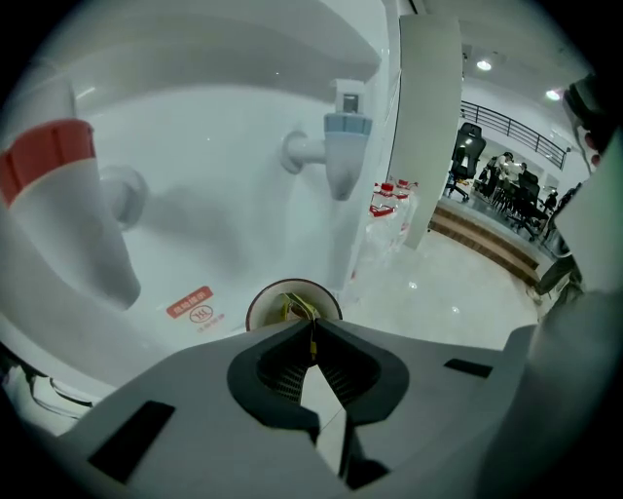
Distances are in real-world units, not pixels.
1. How far is the point at (425, 186) from the point at (388, 137)?
approximately 46.4 centimetres
2. i need the depth for the point at (416, 317)
approximately 73.5 centimetres
3. Let me know the depth of the point at (410, 139).
approximately 80.0 centimetres
4. How far does the point at (414, 182) lie from the point of view of this shot?
approximately 91.3 centimetres
5. So how far away from us is the point at (388, 137) in this picture?
approximately 88.2 centimetres
6. Depth reading at the point at (406, 307)?
approximately 78.0 centimetres
7. What distance is the point at (425, 186) from the camera at?
approximately 88.9 centimetres
8. i need the depth for the point at (426, 176)
approximately 85.1 centimetres
